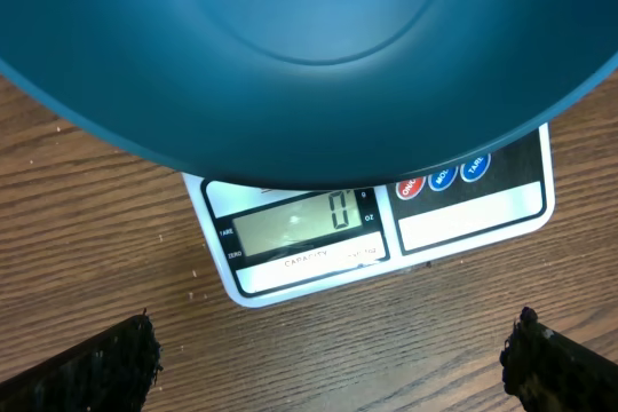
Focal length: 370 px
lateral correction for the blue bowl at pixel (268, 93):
Left: 2.4cm.
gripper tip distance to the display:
7.0cm.
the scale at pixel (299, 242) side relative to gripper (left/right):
Left.
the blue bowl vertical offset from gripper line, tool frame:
Up: 5.1cm.
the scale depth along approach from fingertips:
6.6cm.
